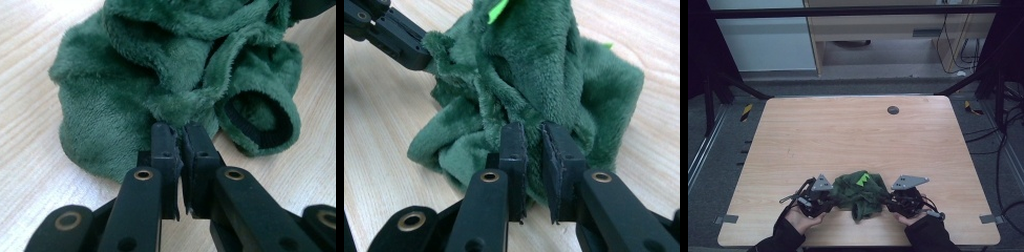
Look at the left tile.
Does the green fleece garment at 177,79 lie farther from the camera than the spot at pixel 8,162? Nope
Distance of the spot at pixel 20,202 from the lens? The depth of the spot at pixel 20,202 is 12.3 cm.
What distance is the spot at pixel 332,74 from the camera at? In camera coordinates, the spot at pixel 332,74 has a depth of 20.1 cm.
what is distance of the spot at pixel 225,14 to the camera The range from the camera to the spot at pixel 225,14 is 12.2 cm.
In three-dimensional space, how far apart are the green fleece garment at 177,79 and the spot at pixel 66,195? Measured point to point, the green fleece garment at 177,79 and the spot at pixel 66,195 are 9.2 cm apart.
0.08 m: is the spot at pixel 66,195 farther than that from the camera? Yep
